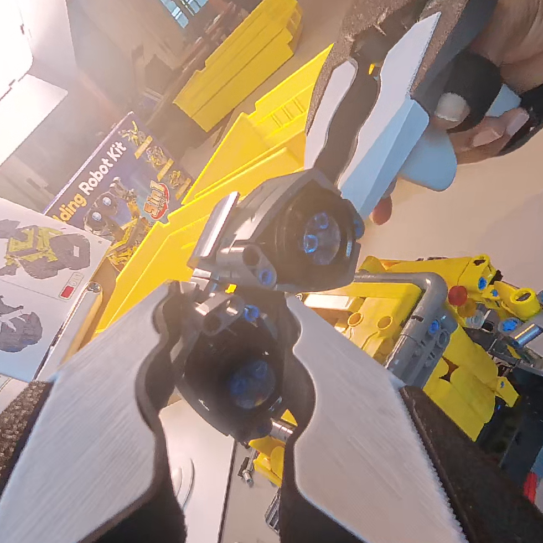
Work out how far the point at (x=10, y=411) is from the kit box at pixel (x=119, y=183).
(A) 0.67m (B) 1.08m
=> A
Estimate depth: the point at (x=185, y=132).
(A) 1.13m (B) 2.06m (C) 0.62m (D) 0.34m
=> A
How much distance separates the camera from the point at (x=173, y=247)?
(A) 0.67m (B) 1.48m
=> A
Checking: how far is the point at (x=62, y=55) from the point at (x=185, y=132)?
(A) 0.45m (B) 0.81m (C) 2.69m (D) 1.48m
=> A
